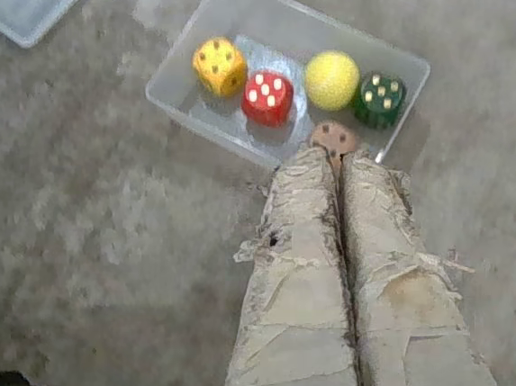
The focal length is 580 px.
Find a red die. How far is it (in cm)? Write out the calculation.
Position in the image: (268, 92)
Edges: (260, 123), (275, 73)
Size in pixels = √((275 − 260)² + (123 − 73)²) = 52 px
Real size ≈ 5.9 cm
Depth = focal length × real size / size in pixels = 580 × 5.9 / 52 = 65.8 cm
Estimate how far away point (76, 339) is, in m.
0.639
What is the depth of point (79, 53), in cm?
72.8
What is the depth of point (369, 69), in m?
0.663
